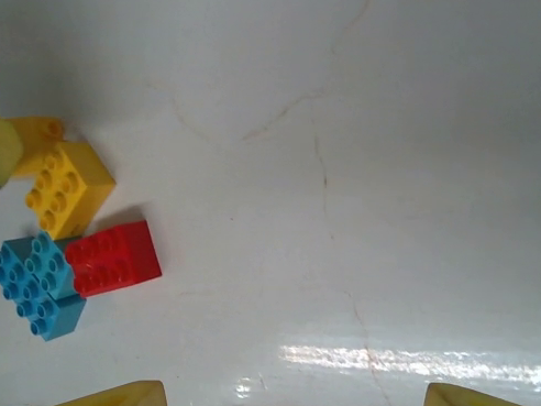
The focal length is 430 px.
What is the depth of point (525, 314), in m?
0.150
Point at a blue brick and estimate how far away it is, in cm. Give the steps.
Location: (55, 319)
Edge pixels: (36, 307), (76, 324)
Size in the image = sqrt((76 - 36)^2 + (324 - 307)^2) = 43 px
Real size: about 2.6 cm
Depth = focal length * real size / size in the image = 430 * 2.6 / 43 = 26.0 cm
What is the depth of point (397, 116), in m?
0.159
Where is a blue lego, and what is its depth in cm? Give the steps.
Location: (45, 262)
Edge pixels: (49, 295), (52, 240)
Size in the image = sqrt((52 - 49)^2 + (295 - 240)^2) = 55 px
Real size: about 3.3 cm
Depth = focal length * real size / size in the image = 430 * 3.3 / 55 = 25.8 cm
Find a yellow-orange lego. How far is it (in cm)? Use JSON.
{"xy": [73, 187], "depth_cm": 22.5}
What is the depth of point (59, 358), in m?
0.300
